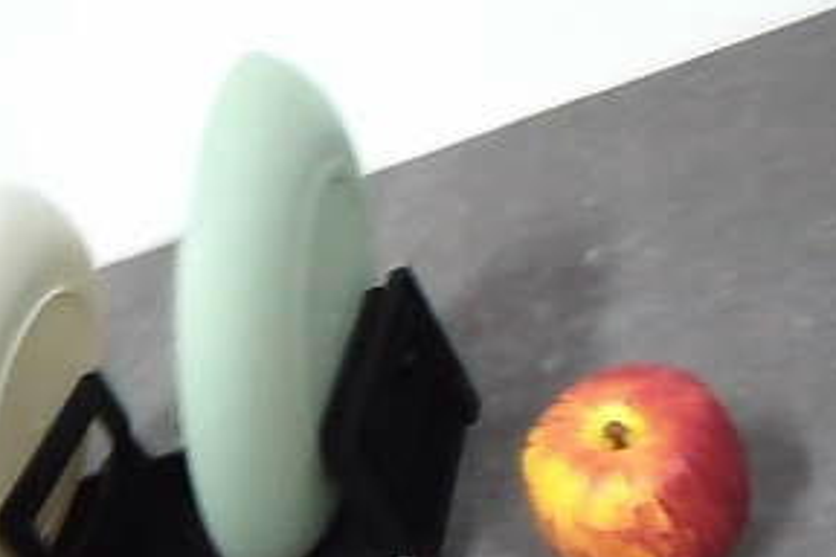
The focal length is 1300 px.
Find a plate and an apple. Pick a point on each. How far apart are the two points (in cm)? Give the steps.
Plate: pixel (277, 265), depth ≈ 41.8 cm
Apple: pixel (637, 474), depth ≈ 40.1 cm
Gap across the image ≈ 13.0 cm
Depth gap = 41.8 − 40.1 = 1.7 cm
Straight-line distance = √(gap across the image² + depth gap²) = √(13.0² + 1.7²) = 13.1 cm
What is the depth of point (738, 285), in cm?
56.2
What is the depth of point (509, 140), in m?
0.78
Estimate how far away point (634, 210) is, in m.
0.65
